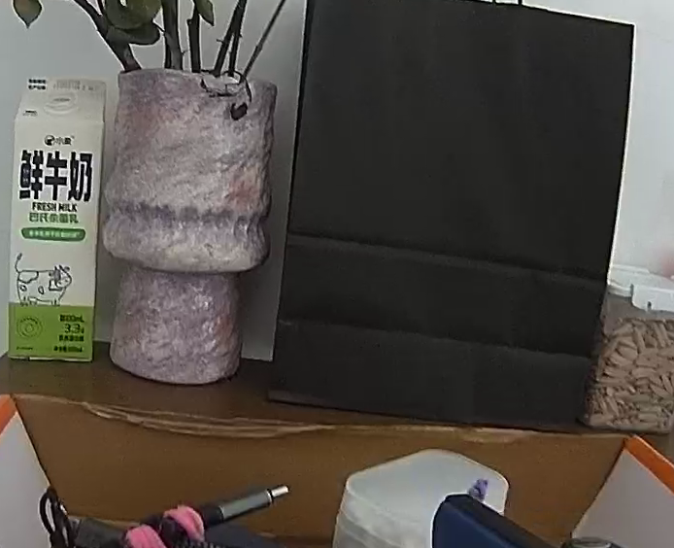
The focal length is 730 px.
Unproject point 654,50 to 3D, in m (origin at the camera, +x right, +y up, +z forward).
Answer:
(0.315, 0.217, 0.637)

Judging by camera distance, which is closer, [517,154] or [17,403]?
[17,403]

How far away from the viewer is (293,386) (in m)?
0.560

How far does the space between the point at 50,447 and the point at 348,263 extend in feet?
0.935

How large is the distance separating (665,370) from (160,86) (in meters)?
0.472

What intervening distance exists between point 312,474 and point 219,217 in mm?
248

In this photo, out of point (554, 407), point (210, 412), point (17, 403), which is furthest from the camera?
point (554, 407)

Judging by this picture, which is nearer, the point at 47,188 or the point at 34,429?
the point at 34,429

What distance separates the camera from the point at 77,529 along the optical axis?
0.224m

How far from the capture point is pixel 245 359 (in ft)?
2.098

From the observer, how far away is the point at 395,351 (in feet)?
1.838

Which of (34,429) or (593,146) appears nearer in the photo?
(34,429)

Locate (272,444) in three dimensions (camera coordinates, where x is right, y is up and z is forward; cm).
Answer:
(-3.0, -8.1, 33.9)

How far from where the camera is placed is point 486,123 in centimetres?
54.2

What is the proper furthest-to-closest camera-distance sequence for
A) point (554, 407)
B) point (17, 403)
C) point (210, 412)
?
point (554, 407), point (210, 412), point (17, 403)

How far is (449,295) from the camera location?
55.8 cm

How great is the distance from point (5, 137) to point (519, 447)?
21.12 inches

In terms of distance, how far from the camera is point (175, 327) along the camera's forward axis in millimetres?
561

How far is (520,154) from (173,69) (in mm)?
268

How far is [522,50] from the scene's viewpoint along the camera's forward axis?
1.756 ft

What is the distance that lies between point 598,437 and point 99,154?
421mm

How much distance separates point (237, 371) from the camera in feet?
1.972

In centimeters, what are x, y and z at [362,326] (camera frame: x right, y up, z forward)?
(2.0, -4.0, 55.8)
